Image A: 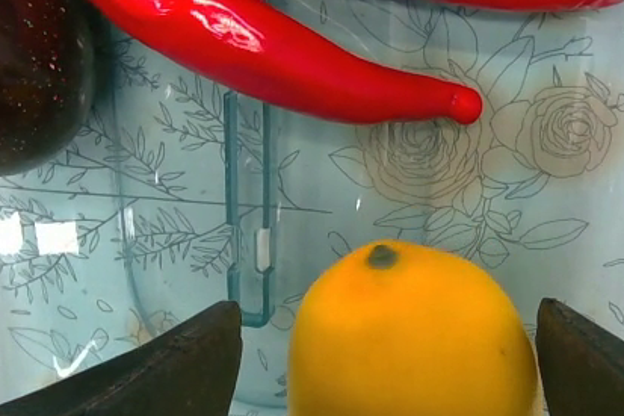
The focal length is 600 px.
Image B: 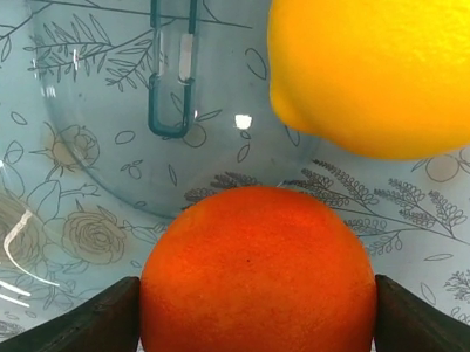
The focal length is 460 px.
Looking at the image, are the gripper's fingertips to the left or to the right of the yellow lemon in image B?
Left
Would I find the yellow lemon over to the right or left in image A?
Right
